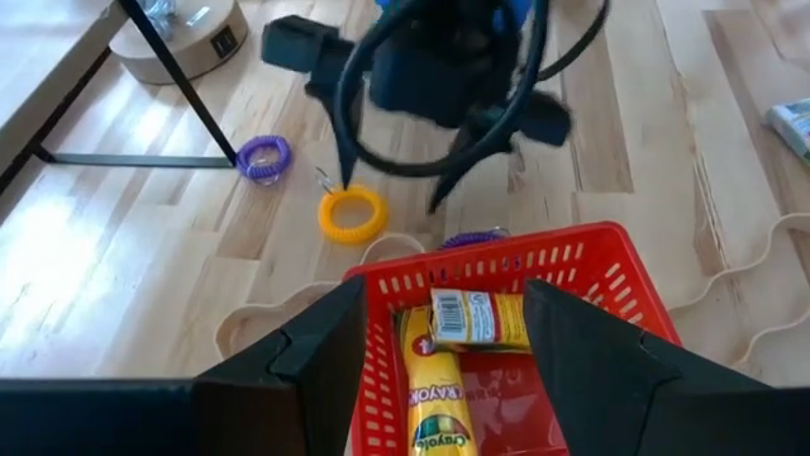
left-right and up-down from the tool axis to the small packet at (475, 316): Right: 25 millimetres / down: 61 millimetres.
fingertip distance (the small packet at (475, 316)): 114 millimetres.
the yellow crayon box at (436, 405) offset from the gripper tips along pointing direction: 58 millimetres.
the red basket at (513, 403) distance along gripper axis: 84 millimetres.
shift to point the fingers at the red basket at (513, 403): Right: 48 millimetres / down: 112 millimetres.
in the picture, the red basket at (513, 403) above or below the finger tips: Below.
